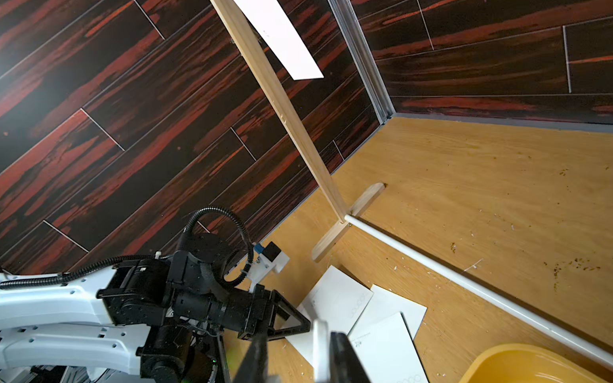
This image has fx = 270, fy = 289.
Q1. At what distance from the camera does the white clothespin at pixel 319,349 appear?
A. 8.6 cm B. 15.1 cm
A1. A

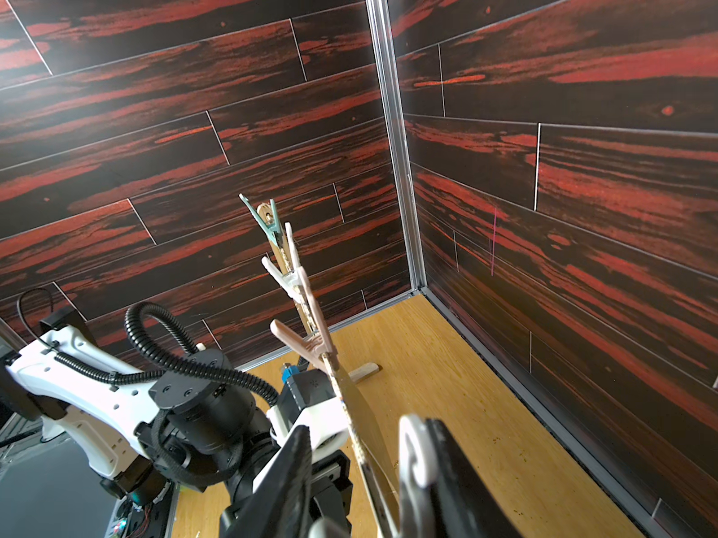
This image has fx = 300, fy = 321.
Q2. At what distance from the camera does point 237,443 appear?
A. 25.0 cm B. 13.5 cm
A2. A

